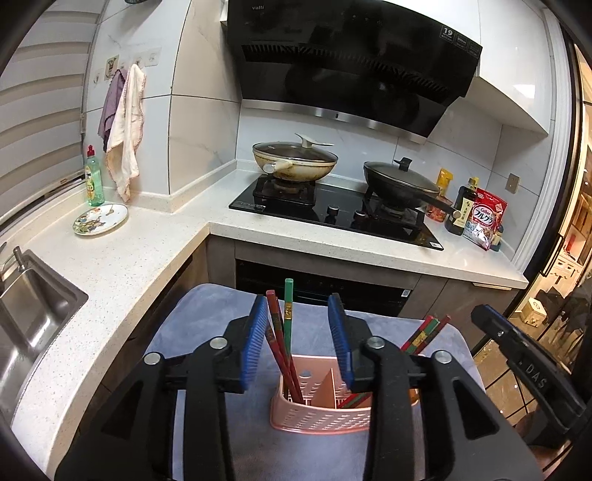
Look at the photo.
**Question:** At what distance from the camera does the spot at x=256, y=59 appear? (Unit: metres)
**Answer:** about 0.685 metres

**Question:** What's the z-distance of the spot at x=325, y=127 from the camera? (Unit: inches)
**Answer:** about 38.9 inches

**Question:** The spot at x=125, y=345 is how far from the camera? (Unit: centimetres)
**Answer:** about 29.5 centimetres

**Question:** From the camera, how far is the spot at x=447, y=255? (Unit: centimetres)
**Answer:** about 67.8 centimetres

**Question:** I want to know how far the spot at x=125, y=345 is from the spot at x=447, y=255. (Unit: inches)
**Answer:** about 37.0 inches

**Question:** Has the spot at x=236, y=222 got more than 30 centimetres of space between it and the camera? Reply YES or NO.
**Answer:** YES

